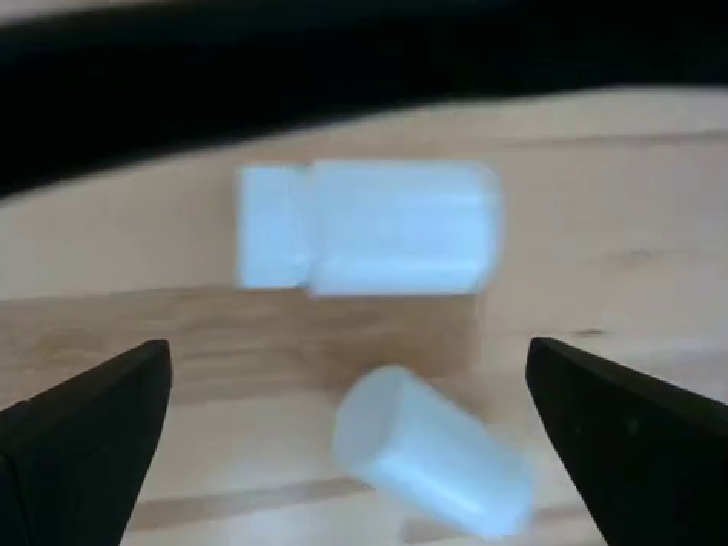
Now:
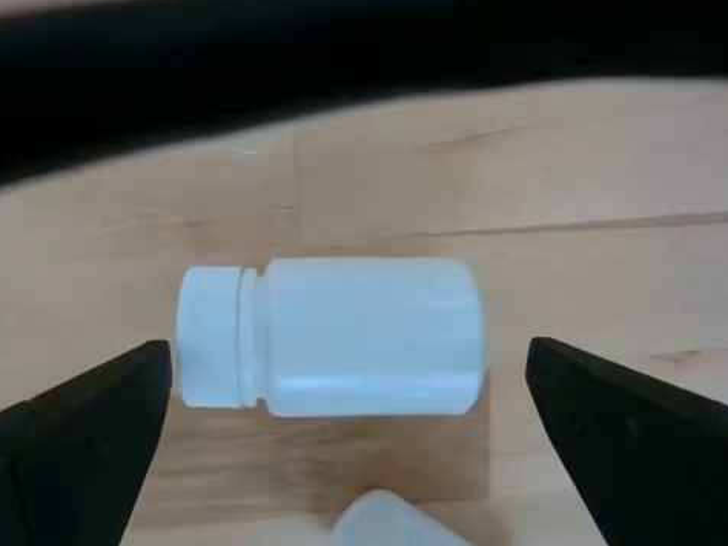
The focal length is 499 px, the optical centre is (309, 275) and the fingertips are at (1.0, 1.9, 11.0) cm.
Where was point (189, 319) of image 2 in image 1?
[248, 211]
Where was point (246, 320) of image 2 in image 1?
[296, 210]
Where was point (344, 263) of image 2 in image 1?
[378, 165]
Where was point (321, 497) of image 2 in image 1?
[332, 375]
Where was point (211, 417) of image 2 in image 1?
[242, 305]
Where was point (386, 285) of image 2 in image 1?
[414, 183]
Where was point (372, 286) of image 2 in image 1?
[402, 184]
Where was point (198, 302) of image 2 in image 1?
[255, 196]
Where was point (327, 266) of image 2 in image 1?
[364, 167]
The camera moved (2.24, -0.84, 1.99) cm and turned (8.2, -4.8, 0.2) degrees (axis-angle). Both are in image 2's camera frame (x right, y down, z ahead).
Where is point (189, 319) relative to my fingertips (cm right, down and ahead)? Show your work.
Same point in image 1: (248, 211)
Lens distortion: small
Corrected for the turn = (248, 211) rotated by (-8.2, 4.8, -0.2) degrees = (290, 283)
Parallax in x = 290 - 189 = 101 px
Pixels from centre = 290 - 309 = -19 px
Depth = (focal length * move right - pixels from centre * move ahead) / parallax = (499 * 2.24 - (-19) * 1.99) / 101 = (1117.76 - (-37.81)) / 101 = 1155.57 / 101 = 11.4 cm
Right of the camera = (x - centre x) * depth / focal length = (189 - 309) * 11.4 / 499 = -2.7 cm
Down from the camera = (y - centre y) * depth / focal length = (319 - 275) * 11.4 / 499 = 1.0 cm
From the fingertips = (right, down, depth) - fingertips = (-2.7, 1.0, 11.4) - (1.0, 1.9, 11.0) = (-3.7, -0.9, 0.4) cm
Would closing now pinch that exact spot? maybe
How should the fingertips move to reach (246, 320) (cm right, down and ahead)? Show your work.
Same point in image 1: (296, 210)
Lens distortion: small
Corrected for the turn = (296, 210) rotated by (-8.2, 4.8, -0.2) degrees = (338, 282)
Parallax in x = 338 - 246 = 92 px
Pixels from centre = 338 - 309 = 29 px
Depth = (focal length * move right - pixels from centre * move ahead) / parallax = (499 * 2.24 - 29 * 1.99) / 92 = (1117.76 - 57.71) / 92 = 1060.05 / 92 = 11.5 cm
Right of the camera = (x - centre x) * depth / focal length = (246 - 309) * 11.5 / 499 = -1.5 cm
Down from the camera = (y - centre y) * depth / focal length = (320 - 275) * 11.5 / 499 = 1.0 cm
From the fingertips = (right, down, depth) - fingertips = (-1.5, 1.0, 11.5) - (1.0, 1.9, 11.0) = (-2.5, -0.9, 0.5) cm
Would closing now pinch that exact spot? maybe
